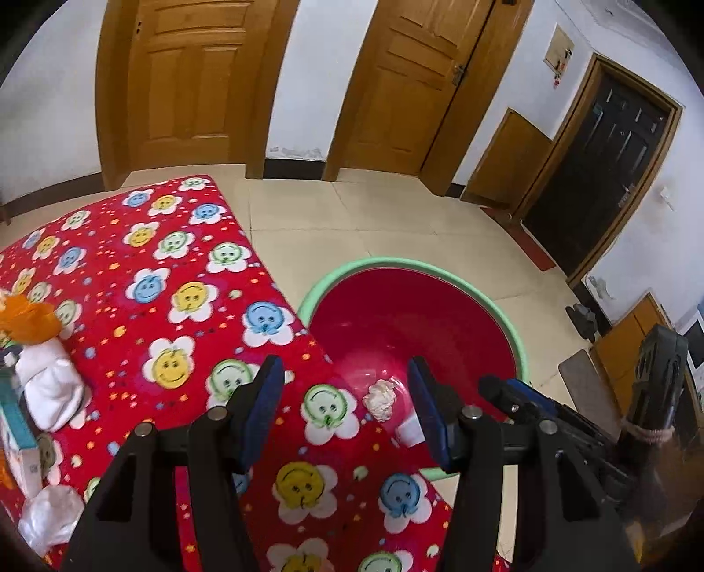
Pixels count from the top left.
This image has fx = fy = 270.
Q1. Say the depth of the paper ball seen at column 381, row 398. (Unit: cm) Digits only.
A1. 38.4

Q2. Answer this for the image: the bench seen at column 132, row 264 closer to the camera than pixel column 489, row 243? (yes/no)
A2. yes

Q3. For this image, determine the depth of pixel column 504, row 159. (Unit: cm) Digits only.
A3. 172.0

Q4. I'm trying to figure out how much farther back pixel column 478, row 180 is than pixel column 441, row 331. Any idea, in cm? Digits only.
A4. 150.0

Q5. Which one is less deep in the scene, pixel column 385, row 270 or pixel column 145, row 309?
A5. pixel column 145, row 309

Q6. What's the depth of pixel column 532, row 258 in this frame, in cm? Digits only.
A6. 176.1

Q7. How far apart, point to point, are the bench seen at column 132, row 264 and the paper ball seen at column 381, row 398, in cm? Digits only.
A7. 36.3

